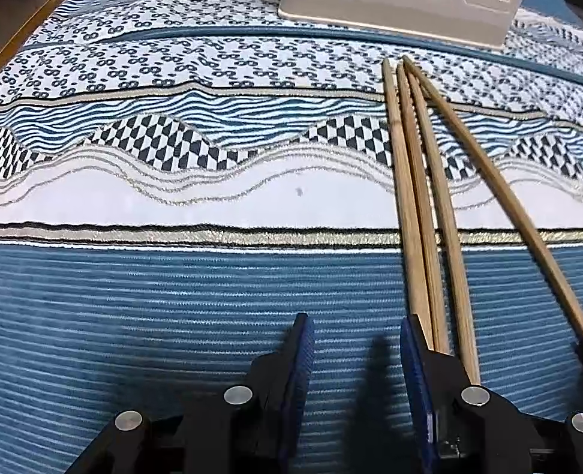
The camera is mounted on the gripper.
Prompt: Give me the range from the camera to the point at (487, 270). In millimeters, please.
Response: The point at (487, 270) appears at a camera distance of 155 millimeters.

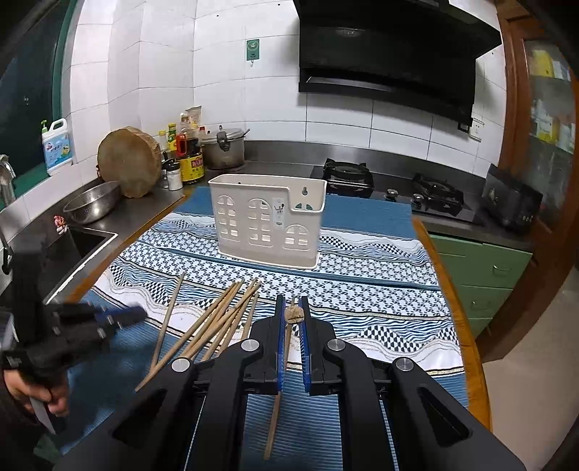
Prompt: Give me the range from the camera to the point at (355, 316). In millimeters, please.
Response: The point at (355, 316) appears at a camera distance of 305 millimeters.

